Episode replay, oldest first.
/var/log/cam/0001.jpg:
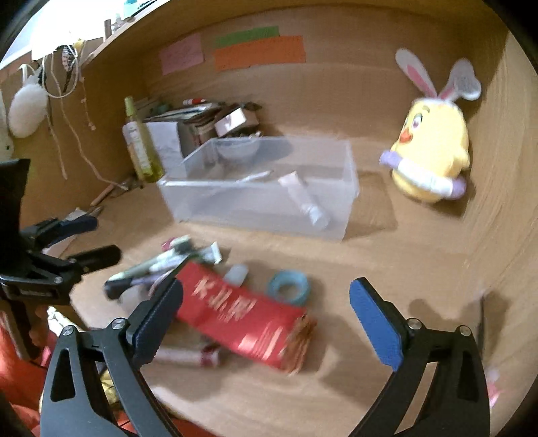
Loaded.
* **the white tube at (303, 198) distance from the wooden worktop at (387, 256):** 12.6 cm.
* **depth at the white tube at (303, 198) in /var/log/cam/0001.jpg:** 21.8 cm.
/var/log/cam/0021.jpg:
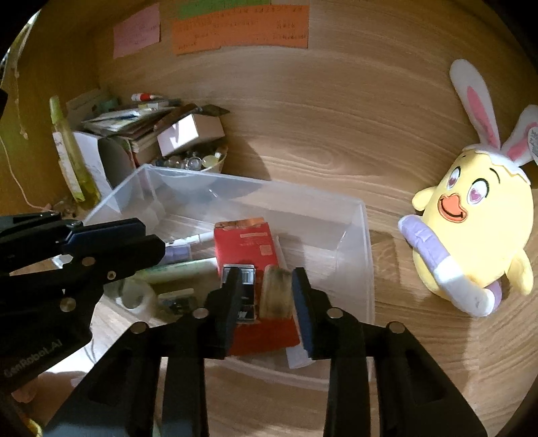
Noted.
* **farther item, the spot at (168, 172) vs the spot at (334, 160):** The spot at (334, 160).
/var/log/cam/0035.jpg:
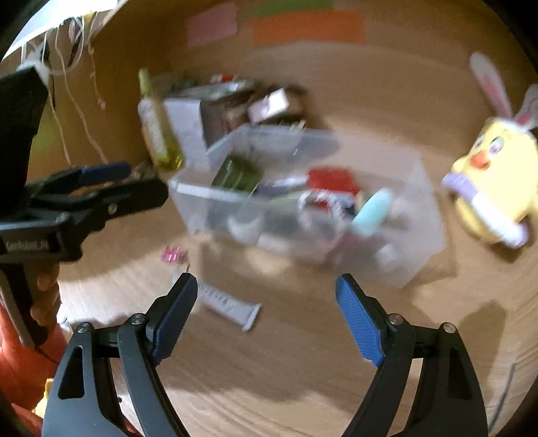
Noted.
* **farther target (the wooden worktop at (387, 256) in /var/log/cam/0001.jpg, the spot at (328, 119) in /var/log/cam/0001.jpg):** The spot at (328, 119) in /var/log/cam/0001.jpg.
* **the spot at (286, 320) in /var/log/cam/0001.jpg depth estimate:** 15.4 cm.
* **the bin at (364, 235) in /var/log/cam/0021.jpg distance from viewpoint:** 15.2 cm.
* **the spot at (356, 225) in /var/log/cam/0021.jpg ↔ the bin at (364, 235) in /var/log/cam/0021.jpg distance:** 2.8 cm.
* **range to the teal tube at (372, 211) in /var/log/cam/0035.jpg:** 17.7 cm.
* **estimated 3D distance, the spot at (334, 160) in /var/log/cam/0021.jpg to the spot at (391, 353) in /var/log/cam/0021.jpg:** 26.0 cm.
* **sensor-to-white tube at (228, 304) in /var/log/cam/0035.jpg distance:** 17.9 cm.
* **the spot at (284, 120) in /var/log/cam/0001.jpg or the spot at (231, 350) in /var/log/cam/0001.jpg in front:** The spot at (231, 350) in /var/log/cam/0001.jpg.
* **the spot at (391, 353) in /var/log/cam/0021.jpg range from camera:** 5.2 cm.
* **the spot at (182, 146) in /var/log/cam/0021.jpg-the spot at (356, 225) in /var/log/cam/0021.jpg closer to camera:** The spot at (356, 225) in /var/log/cam/0021.jpg.
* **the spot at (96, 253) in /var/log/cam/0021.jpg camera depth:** 7.3 cm.
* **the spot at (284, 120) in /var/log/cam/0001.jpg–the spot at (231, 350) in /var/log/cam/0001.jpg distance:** 43.4 cm.
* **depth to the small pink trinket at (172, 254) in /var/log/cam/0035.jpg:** 22.9 cm.
